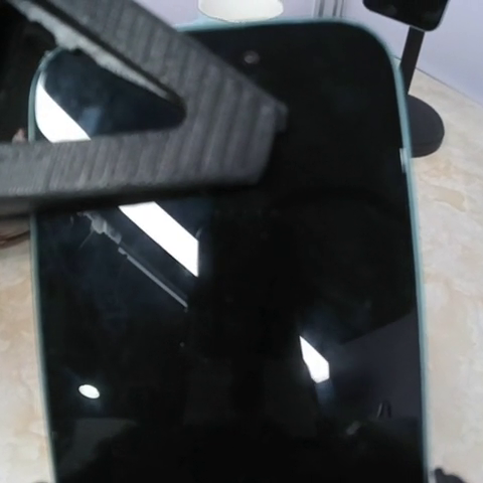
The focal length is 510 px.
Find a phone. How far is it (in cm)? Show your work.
Position in the image: (231, 336)
Opposite edges: (37, 267), (414, 250)
Size in the image = sqrt((414 - 37)^2 + (267 - 250)^2) = 377 px
Real size ≈ 6.7 cm
Distance = focal length * real size / size in the image = 510 * 6.7 / 377 = 9.1 cm
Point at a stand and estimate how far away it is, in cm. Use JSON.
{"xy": [426, 123], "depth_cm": 51.5}
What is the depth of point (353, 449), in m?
0.09
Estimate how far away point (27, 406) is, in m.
0.29
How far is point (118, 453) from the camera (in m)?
0.09
